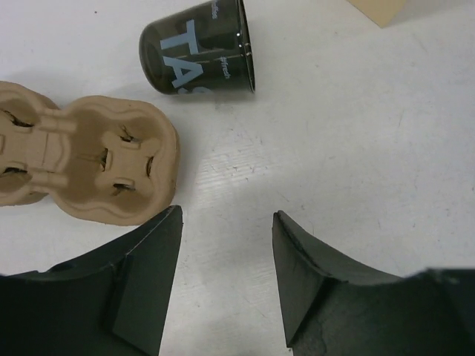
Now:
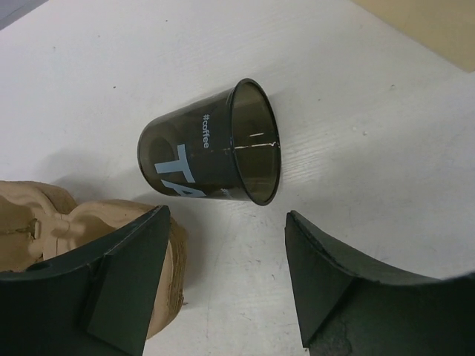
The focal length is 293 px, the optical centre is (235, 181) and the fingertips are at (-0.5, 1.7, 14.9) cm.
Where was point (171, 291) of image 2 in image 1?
[171, 175]
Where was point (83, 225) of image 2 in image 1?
[75, 122]
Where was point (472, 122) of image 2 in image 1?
[384, 61]
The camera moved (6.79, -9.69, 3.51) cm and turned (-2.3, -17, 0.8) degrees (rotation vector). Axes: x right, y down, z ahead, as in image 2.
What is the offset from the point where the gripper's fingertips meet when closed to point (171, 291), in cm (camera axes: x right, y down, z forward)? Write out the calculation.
Same point in image 1: (171, 175)
Lens distortion: small
Corrected for the turn = (171, 175) rotated by (2.3, 17, -0.8) degrees = (259, 164)
Parallax in y = 164 − 291 = -127 px
Pixels from centre = 164 − 181 = -17 px
Depth = (focal length × move down − pixels from centre × move ahead) / parallax = (293 × (-9.69) − (-17) × 3.51) / (-127) = (-2839.17 − (-59.67)) / (-127) = -2779.5 / (-127) = 21.9 cm
Right of the camera = (x − centre x) × depth / focal length = (171 − 235) × 21.9 / 293 = -4.8 cm
Down from the camera = (y − centre y) × depth / focal length = (291 − 181) × 21.9 / 293 = 8.2 cm
Offset = (right, down, depth) − fingertips = (-4.8, 8.2, 21.9) − (-0.5, 1.7, 14.9) = (-4.3, 6.5, 7.0) cm
Between the fingers? no
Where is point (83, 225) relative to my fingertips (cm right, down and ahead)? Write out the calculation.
Same point in image 1: (75, 122)
Lens distortion: small
Corrected for the turn = (75, 122) rotated by (2.3, 17, -0.8) degrees = (173, 118)
Parallax in y = 118 − 225 = -107 px
Pixels from centre = 118 − 181 = -63 px
Depth = (focal length × move down − pixels from centre × move ahead) / parallax = (293 × (-9.69) − (-63) × 3.51) / (-107) = (-2839.17 − (-221.13)) / (-107) = -2618.04 / (-107) = 24.5 cm
Right of the camera ≈ -12.9 cm
Down from the camera ≈ 3.7 cm
Offset = (right, down, depth) − fingertips = (-12.9, 3.7, 24.5) − (-0.5, 1.7, 14.9) = (-12.4, 2.0, 9.6) cm
Between the fingers? no
